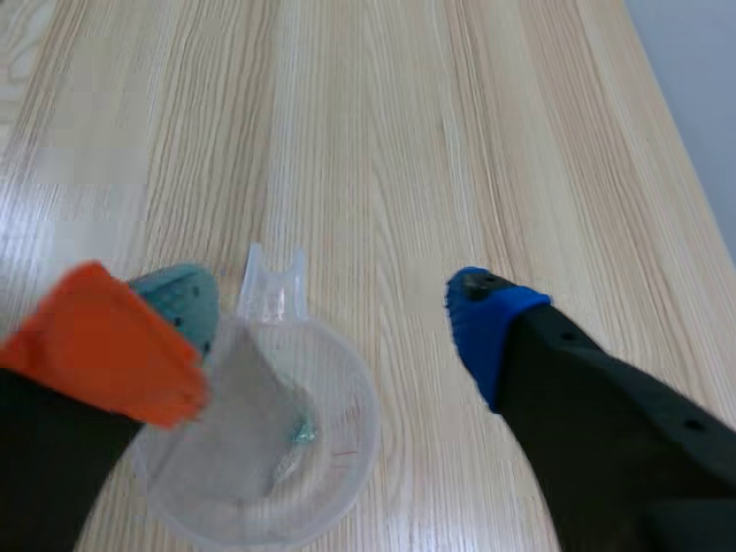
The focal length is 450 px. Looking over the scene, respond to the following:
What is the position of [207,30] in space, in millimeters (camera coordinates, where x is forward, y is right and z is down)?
(373, -140, -204)

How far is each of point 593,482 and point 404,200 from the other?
0.28m

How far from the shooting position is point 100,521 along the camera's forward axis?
8.82 inches

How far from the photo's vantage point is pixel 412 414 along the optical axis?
0.928 feet

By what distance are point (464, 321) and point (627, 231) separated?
0.34 meters

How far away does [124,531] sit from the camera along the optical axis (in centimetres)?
22.5

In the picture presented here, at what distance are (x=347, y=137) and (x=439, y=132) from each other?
8.2 cm

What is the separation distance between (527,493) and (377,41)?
38.8 cm

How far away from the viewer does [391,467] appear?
267 millimetres

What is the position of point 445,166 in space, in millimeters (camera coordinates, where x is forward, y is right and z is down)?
(372, 58, -88)

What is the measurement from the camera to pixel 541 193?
38.3cm

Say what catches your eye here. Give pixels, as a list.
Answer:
- orange cap (109,345)

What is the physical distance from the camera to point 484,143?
0.39m

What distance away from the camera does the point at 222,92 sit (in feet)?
1.15

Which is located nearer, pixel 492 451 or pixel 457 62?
pixel 492 451

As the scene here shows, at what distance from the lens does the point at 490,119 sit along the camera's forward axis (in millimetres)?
406

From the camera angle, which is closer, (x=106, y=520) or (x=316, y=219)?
(x=106, y=520)

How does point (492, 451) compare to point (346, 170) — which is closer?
point (492, 451)
